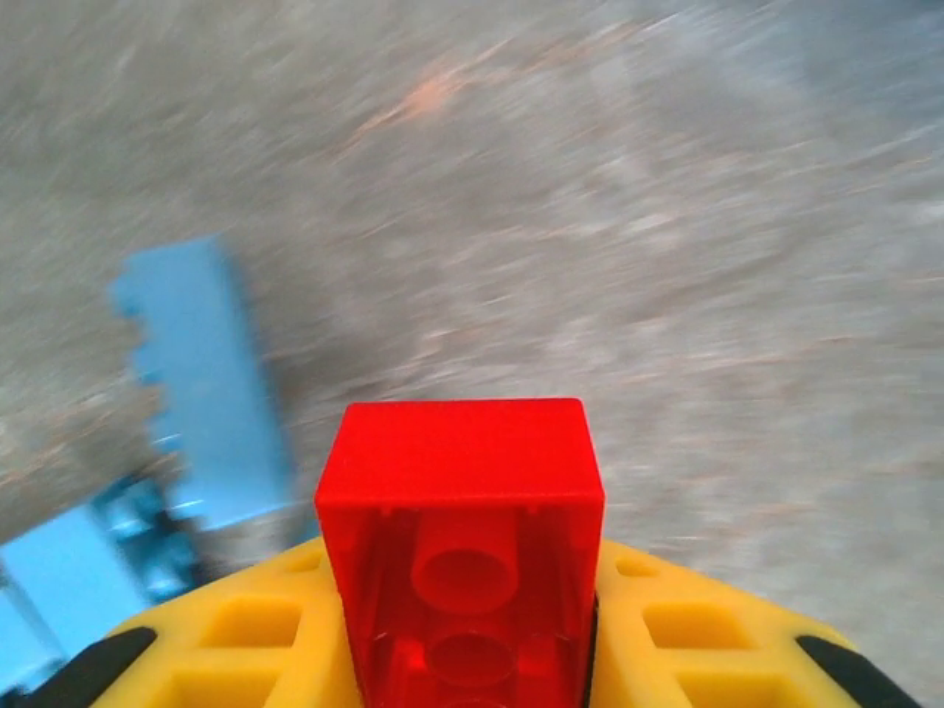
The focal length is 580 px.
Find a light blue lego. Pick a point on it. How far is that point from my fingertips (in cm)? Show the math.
Where the fingertips would meet: pixel (472, 570), depth ≈ 9.4 cm
Light blue lego: pixel (179, 288), depth ≈ 12.7 cm
Forward = object depth - fingertip depth = 12.7 - 9.4 = 3.3 cm
Right of the fingertips ≈ -6.4 cm
Down from the fingertips ≈ -4.9 cm
Total distance = √(forward² + right² + down²) = √(3.3² + (-6.4)² + (-4.9)²) = 8.7 cm
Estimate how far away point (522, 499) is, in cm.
6.4
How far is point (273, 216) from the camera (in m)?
0.161
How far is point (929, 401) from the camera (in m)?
0.226
